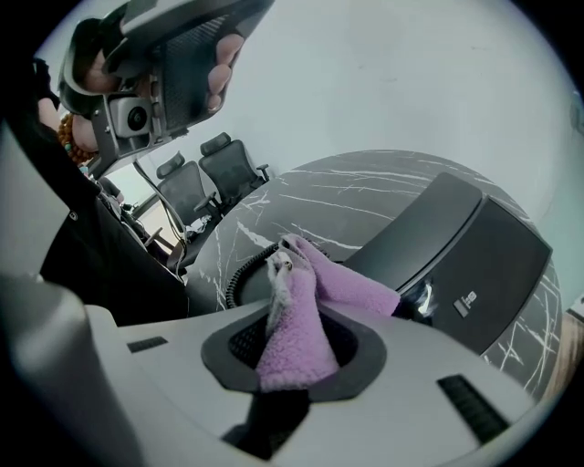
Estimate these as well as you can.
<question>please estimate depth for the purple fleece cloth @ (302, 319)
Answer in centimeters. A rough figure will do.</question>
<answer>7</answer>
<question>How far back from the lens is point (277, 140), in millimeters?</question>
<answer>976</answer>
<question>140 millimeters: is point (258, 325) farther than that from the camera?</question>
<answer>No</answer>
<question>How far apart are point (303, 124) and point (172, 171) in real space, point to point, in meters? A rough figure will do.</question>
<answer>1.22</answer>
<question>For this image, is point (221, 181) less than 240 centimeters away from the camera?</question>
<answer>Yes</answer>
